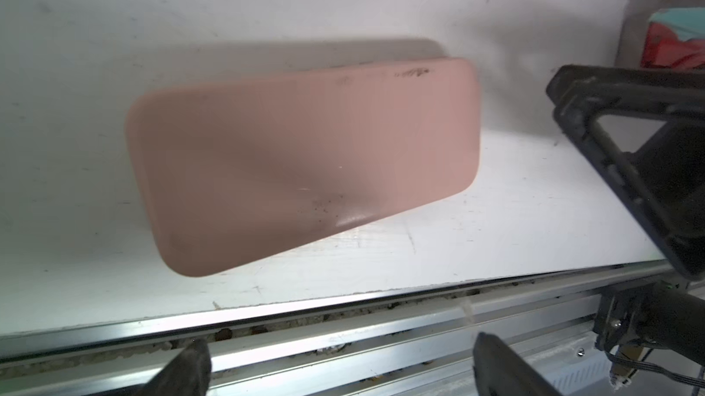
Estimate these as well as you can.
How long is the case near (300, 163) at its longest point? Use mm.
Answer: 166 millimetres
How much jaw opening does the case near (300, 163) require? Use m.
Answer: 0.072 metres
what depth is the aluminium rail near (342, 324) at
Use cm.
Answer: 19.1 centimetres
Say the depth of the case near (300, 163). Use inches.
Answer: 5.1 inches
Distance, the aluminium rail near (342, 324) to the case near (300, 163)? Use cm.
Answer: 11.4 centimetres
